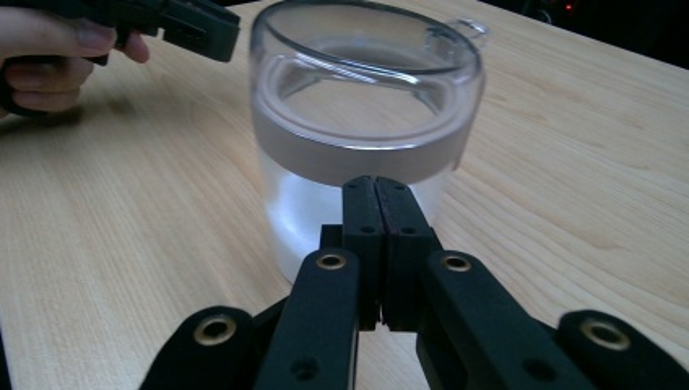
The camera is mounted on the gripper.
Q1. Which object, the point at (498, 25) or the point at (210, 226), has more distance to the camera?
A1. The point at (498, 25).

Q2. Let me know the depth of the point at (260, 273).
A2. 17.5 centimeters.

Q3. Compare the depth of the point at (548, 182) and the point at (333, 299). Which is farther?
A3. The point at (548, 182).

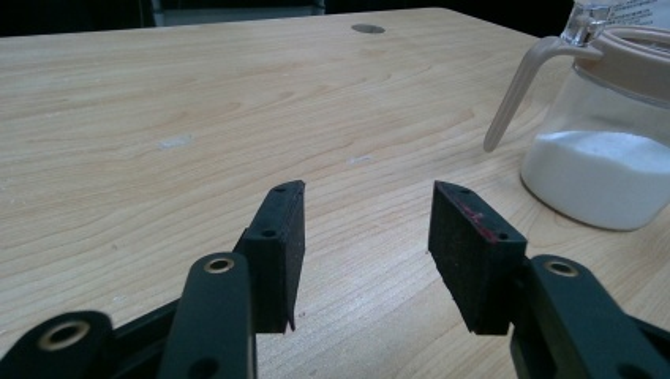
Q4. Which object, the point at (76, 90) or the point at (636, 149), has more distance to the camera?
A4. The point at (76, 90).

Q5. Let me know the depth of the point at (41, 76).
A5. 29.4 centimeters.

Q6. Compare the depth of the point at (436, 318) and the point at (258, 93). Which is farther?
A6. The point at (258, 93).

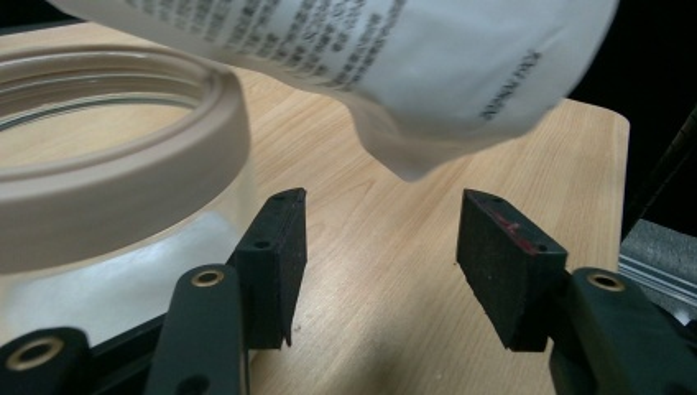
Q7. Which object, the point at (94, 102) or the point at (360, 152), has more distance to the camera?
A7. The point at (360, 152).

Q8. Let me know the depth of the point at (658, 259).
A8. 97.5 centimeters.

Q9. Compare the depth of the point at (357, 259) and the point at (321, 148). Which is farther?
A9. The point at (321, 148).

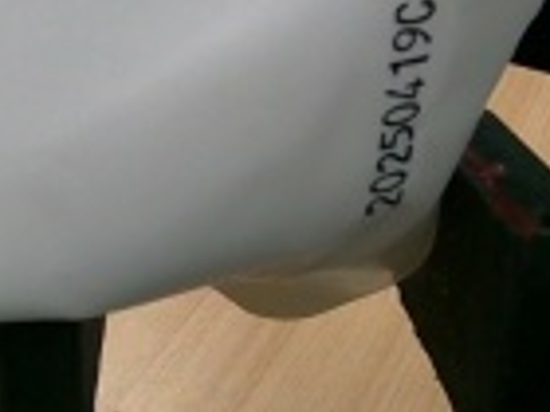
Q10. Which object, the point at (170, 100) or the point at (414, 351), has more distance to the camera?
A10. The point at (414, 351).

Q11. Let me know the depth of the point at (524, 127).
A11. 33.3 centimeters.

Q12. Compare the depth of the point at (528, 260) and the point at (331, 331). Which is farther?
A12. The point at (331, 331).

